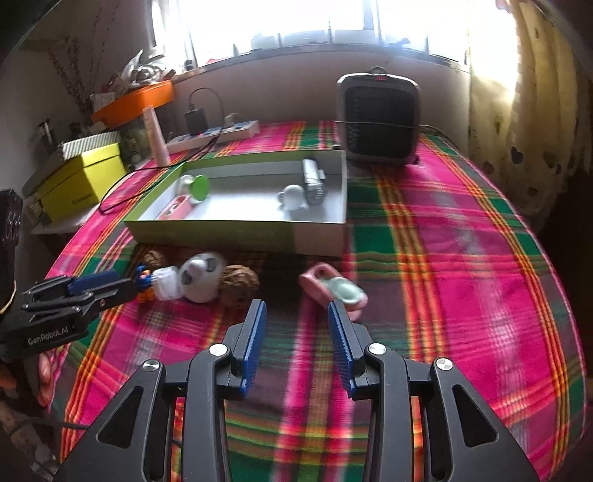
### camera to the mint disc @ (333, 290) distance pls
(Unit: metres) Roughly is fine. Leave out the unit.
0.14

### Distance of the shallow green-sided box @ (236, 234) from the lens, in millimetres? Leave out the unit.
187

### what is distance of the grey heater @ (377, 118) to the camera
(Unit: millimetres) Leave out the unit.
249

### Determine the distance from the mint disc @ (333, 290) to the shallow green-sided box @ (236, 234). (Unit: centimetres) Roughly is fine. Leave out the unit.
9

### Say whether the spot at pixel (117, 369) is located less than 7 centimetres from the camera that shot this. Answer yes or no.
no

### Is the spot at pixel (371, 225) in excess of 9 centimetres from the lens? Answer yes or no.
yes

